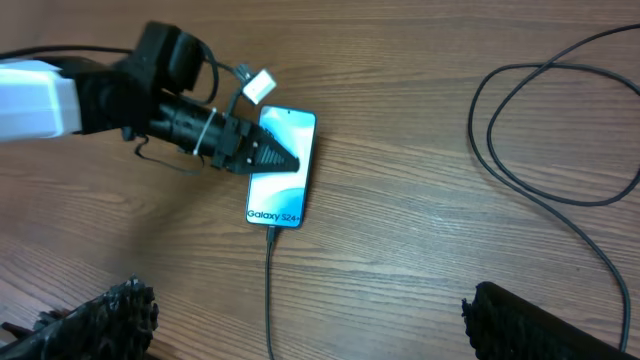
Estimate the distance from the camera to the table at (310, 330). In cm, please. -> 41.2 cm.
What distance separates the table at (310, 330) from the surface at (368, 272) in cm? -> 10.4 cm.
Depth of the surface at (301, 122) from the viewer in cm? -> 43.6 cm.
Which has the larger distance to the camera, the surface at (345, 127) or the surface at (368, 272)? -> The surface at (345, 127).
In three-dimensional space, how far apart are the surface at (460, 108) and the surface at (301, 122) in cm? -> 22.0 cm.
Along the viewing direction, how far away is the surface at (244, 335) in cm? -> 43.2 cm.
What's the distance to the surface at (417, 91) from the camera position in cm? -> 47.2 cm.
